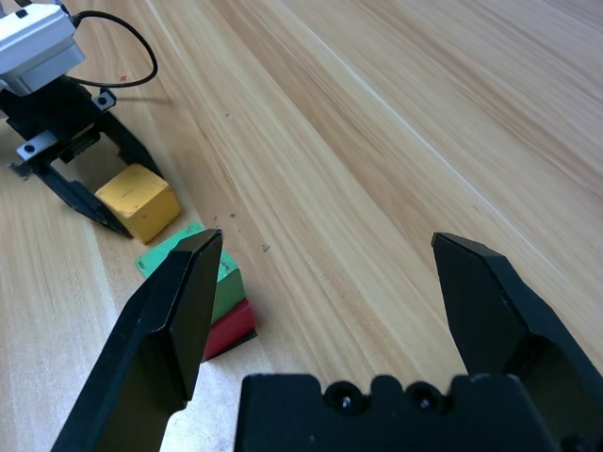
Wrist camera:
estimated width of the yellow block at (137, 195): 2.1 inches
further back: the red block at (237, 322) or the yellow block at (137, 195): The yellow block
